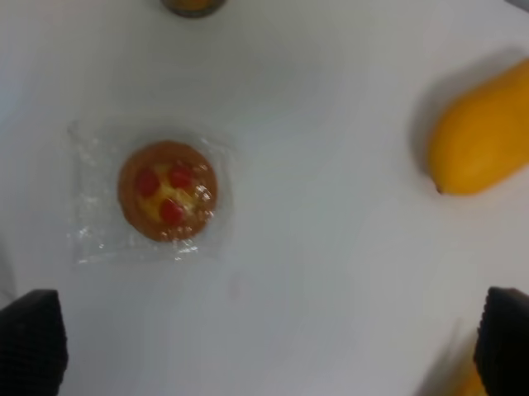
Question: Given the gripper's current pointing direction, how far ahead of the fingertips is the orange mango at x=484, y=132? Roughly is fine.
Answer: 21 centimetres

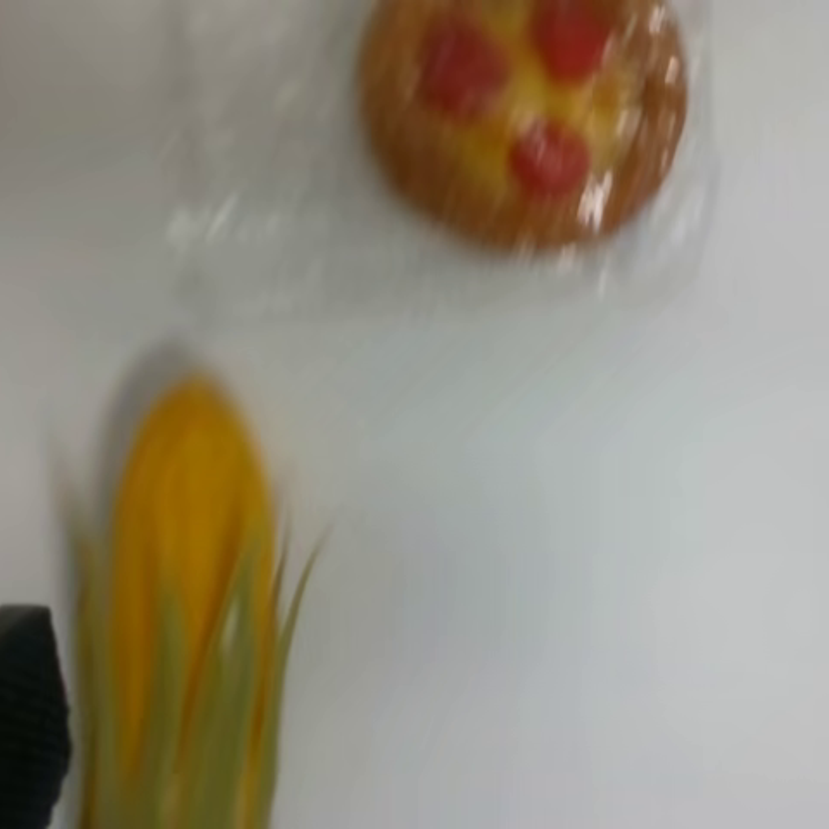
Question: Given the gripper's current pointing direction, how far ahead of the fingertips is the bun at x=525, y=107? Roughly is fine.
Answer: 14 centimetres

